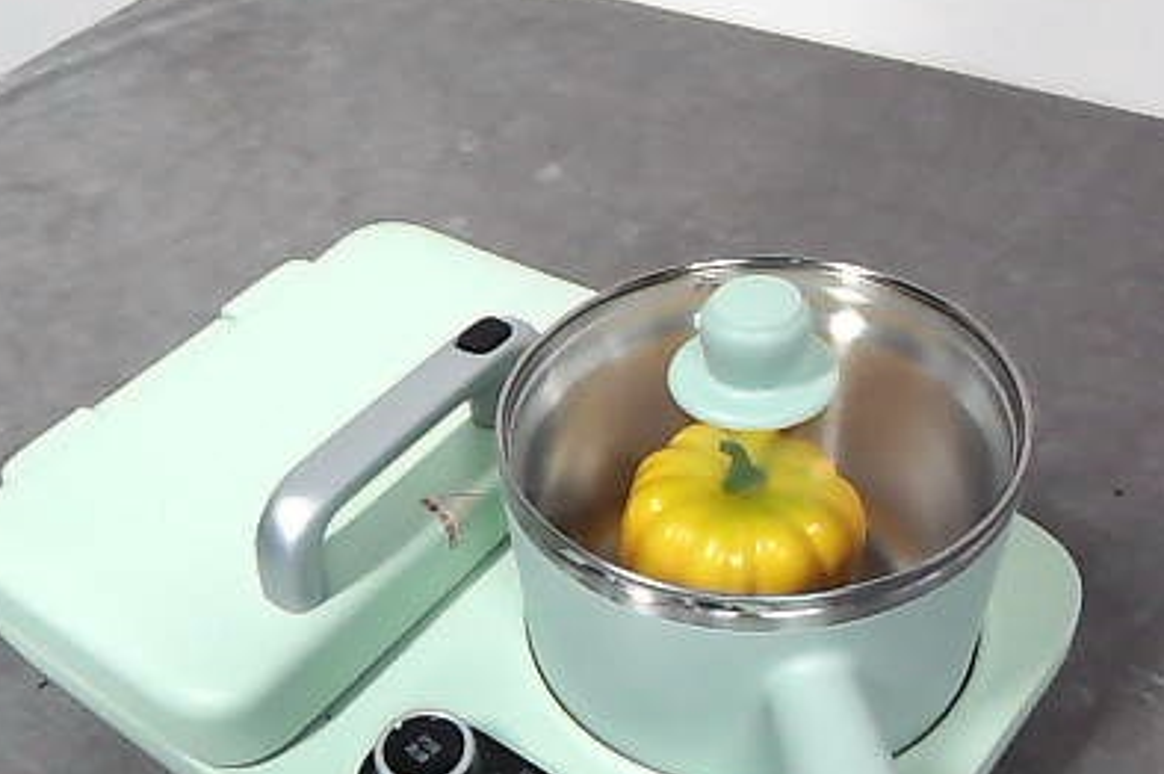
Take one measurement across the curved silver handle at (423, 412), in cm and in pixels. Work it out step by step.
Actual size ≈ 13.2 cm
Opposite edges: (262, 583), (512, 319)
Apparent size = √((512 - 262)² + (583 - 319)²) = 364 px
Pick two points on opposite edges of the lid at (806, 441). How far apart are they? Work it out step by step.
Actual size ≈ 15.5 cm
Opposite edges: (503, 441), (1029, 441)
Apparent size = 1029 - 503 = 526 px
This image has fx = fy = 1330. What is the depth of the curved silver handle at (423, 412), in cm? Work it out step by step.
Distance = focal length · actual size / apparent size = 1330 · 13.2 / 364 = 48.2 cm
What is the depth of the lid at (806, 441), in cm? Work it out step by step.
Distance = focal length · actual size / apparent size = 1330 · 15.5 / 526 = 39.2 cm
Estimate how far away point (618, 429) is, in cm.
46.1
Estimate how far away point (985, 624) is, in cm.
45.2
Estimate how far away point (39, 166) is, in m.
0.86
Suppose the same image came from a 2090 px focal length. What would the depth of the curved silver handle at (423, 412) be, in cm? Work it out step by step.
Distance = focal length · actual size / apparent size = 2090 · 13.2 / 364 = 75.8 cm
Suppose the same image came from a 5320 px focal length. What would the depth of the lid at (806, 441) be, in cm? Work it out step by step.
Distance = focal length · actual size / apparent size = 5320 · 15.5 / 526 = 156.8 cm
